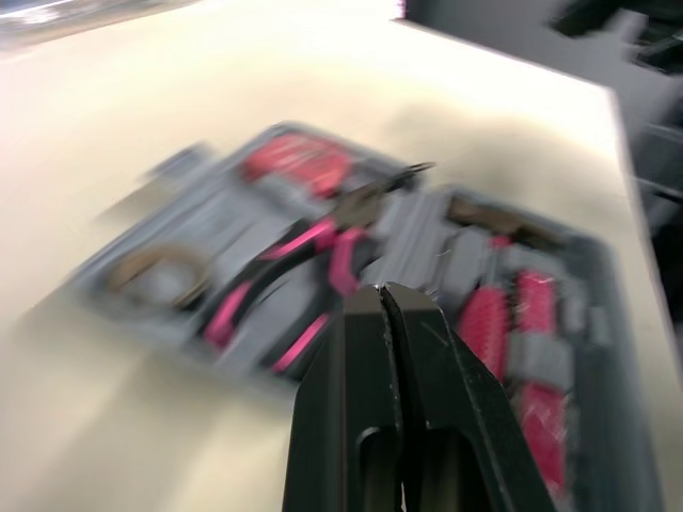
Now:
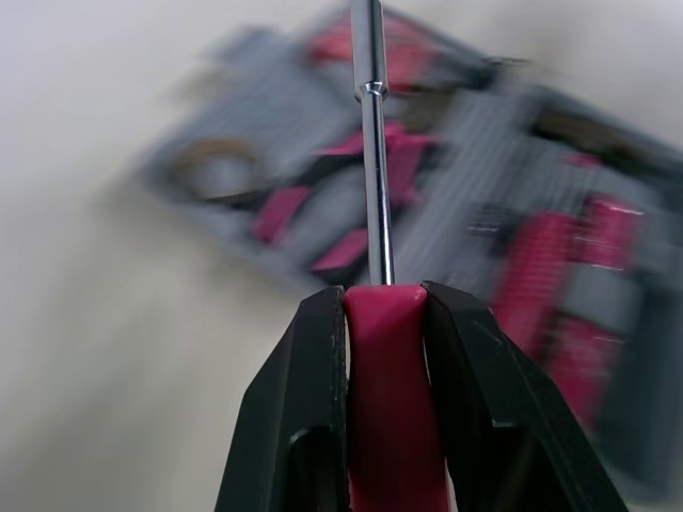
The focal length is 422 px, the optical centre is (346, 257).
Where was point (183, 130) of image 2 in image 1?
[124, 242]
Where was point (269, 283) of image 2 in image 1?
[223, 385]
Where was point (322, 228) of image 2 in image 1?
[273, 323]
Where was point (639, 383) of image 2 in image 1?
[595, 436]
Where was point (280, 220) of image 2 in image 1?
[229, 319]
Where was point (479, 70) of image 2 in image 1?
[396, 175]
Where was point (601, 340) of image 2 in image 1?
[551, 399]
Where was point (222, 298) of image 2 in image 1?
[173, 407]
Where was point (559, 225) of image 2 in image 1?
[491, 298]
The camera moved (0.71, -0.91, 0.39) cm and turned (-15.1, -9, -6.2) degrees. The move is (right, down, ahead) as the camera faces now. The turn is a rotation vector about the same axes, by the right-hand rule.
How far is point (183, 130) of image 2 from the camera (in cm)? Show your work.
In image 1: (124, 242)
Lens distortion: small
With the camera's turn undone = (124, 242) rotated by (15.1, 9, 6.2) degrees = (203, 111)
Shift in x = 203 − 183 = 20 px
Pixels from centre = 203 − 346 = -143 px
Depth = (focal length × move right − pixels from centre × move ahead) ÷ shift = (422 × 0.71 − (-143) × 0.39) ÷ 20 = (299.62 − (-55.77)) ÷ 20 = 355.39 ÷ 20 = 17.8 cm
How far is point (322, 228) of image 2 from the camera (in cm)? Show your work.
In image 1: (273, 323)
Lens distortion: small
With the camera's turn undone = (273, 323) rotated by (15.1, 9, 6.2) degrees = (340, 206)
Shift in y = 206 − 228 = -22 px
Pixels from centre = 206 − 257 = -51 px
Depth = (focal length × move down − pixels from centre × move ahead) ÷ shift = (422 × (-0.91) − (-51) × 0.39) ÷ (-22) = (-384.02 − (-19.89)) ÷ (-22) = -364.13 ÷ (-22) = 16.6 cm
